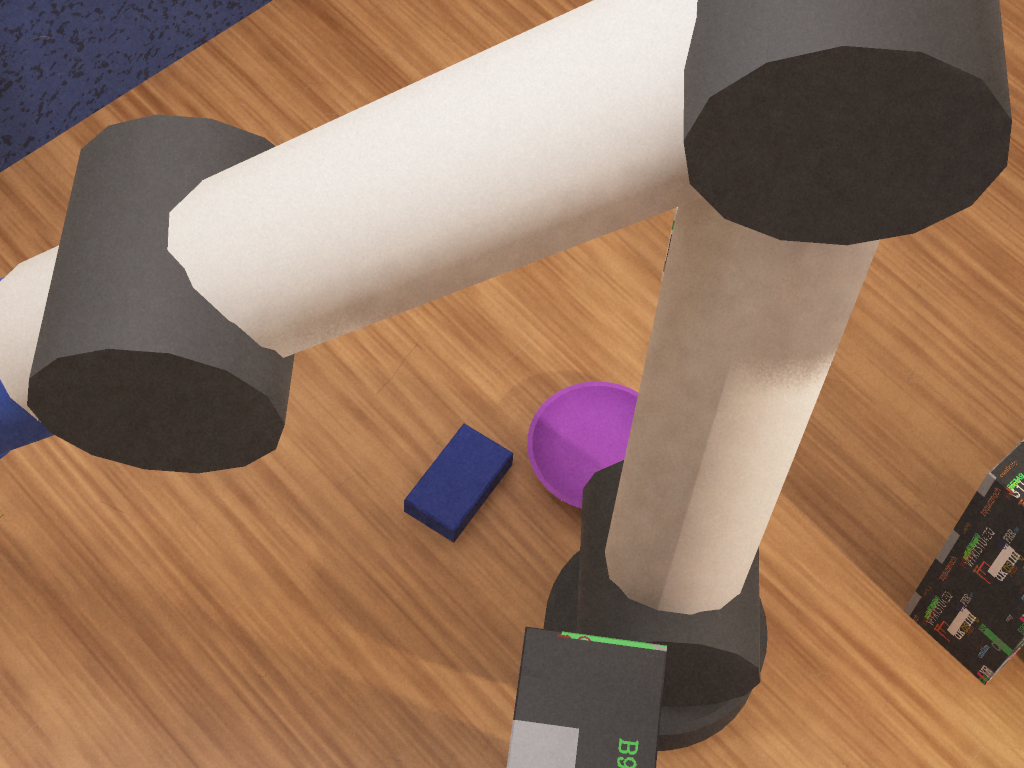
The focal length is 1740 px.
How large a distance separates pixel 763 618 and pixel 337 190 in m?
0.461

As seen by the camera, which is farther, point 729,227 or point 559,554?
point 559,554

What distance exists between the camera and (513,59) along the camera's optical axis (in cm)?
54.0

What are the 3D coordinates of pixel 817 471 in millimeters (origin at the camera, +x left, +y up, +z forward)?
(-179, -51, 1023)

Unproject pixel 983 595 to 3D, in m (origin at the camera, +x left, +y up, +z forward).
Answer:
(-0.244, -0.110, 0.903)

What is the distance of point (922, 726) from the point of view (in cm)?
94.9

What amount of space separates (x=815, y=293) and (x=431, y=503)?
1.428ft

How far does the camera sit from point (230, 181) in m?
0.600

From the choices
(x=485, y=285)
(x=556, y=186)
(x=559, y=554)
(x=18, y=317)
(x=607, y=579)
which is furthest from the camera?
(x=485, y=285)

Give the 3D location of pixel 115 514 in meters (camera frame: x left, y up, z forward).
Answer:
(0.226, -0.074, 0.992)

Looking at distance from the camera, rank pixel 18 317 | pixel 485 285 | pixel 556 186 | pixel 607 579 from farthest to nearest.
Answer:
pixel 485 285, pixel 607 579, pixel 18 317, pixel 556 186

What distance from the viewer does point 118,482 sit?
3.288 feet

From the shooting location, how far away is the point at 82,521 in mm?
989

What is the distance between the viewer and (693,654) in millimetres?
835

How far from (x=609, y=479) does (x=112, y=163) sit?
343 mm

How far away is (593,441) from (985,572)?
0.800 feet

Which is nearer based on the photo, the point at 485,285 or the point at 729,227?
the point at 729,227

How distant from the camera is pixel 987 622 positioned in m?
0.917

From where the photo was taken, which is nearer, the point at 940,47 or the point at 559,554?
the point at 940,47

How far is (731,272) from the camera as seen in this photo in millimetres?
585

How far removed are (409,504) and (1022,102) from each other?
0.508 metres

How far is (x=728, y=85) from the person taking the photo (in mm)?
471

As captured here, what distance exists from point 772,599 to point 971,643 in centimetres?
11.1
